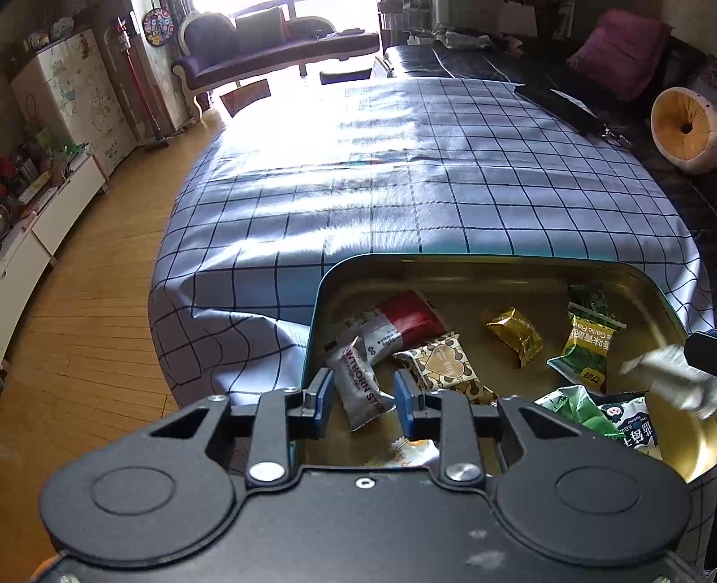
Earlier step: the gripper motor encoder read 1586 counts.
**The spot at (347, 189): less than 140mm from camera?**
no

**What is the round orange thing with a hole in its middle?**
A plush cushion

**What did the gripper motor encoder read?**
The gripper motor encoder read 1586 counts.

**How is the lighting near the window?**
Very bright and overexposed

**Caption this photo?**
A robot gripper hovers over a tray of wrapped snacks in a sunlit room.

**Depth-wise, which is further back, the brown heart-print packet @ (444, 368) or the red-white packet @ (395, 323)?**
the red-white packet

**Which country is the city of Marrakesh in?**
Morocco

